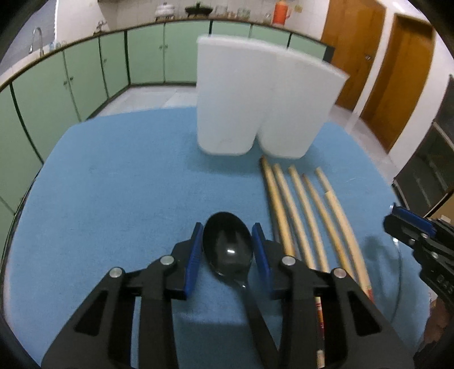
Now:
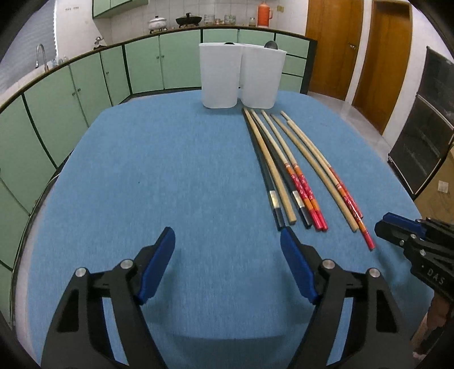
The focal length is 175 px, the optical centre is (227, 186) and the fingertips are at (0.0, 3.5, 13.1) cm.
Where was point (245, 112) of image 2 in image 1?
[265, 170]
